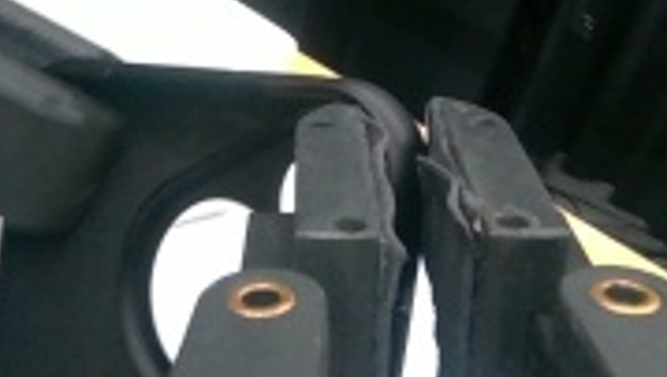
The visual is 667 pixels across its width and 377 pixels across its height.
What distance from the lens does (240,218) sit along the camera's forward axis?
42.3 centimetres

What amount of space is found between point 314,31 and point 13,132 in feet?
5.048

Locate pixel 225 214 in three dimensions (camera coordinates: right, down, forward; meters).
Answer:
(-0.056, 0.013, 0.422)

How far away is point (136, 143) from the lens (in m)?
0.118

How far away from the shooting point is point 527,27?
159.1cm

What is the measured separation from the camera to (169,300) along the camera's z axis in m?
0.355

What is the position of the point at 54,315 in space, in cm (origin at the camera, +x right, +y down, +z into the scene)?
(-3.8, 1.7, 11.1)

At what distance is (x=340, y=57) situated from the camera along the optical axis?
65.50 inches

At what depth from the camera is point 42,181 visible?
0.129 metres

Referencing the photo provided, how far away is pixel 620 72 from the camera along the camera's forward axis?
2152 millimetres

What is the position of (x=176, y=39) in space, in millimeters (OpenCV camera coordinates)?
(-86, -82, 437)

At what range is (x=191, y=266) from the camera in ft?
1.239

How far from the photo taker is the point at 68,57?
0.145 meters
